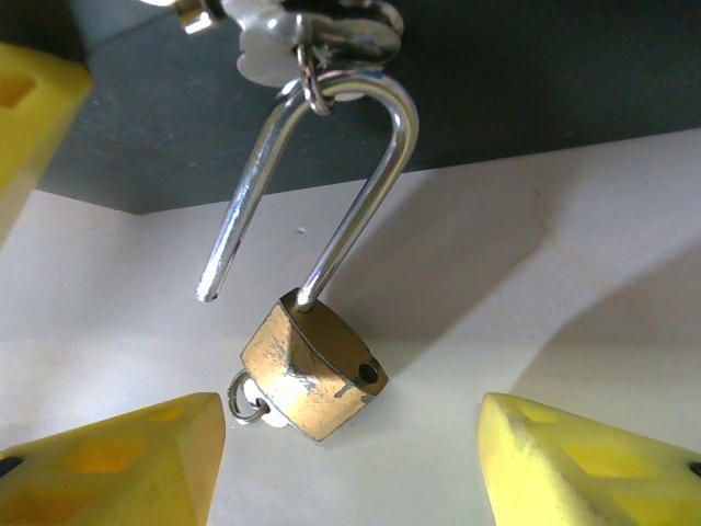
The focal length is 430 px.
1. pointing at the tiny brass padlock near [312, 378]: required horizontal and vertical move
0.3 in to the left; 0.4 in up
